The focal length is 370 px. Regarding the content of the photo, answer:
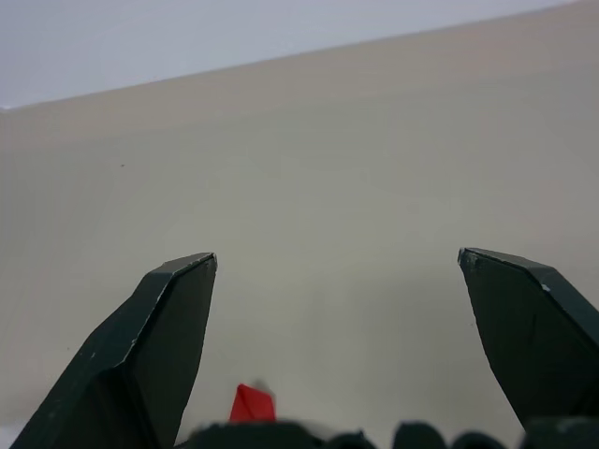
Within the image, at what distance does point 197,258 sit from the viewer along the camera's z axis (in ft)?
0.304

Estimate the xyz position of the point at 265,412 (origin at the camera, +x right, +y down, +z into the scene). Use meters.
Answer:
(-0.016, 0.100, 0.195)

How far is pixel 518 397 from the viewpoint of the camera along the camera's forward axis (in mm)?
77

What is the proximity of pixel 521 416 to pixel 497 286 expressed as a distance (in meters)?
0.027

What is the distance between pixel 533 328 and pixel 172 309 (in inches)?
2.80

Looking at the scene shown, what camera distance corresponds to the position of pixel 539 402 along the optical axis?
0.233 feet

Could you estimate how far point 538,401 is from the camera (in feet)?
0.234

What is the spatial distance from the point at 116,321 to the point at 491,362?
8.3 centimetres

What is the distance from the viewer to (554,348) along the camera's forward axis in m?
0.067

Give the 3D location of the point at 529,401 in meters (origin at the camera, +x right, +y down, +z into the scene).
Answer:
(0.047, 0.036, 0.074)

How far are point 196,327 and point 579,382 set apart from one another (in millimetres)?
75

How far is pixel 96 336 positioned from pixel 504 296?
0.083 m

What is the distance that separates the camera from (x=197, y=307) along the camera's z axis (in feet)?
0.288

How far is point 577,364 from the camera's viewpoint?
6.2 centimetres

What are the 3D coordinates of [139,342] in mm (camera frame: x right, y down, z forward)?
(-26, 20, 61)

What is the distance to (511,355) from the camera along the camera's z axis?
0.079 meters

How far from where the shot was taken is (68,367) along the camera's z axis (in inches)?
2.29
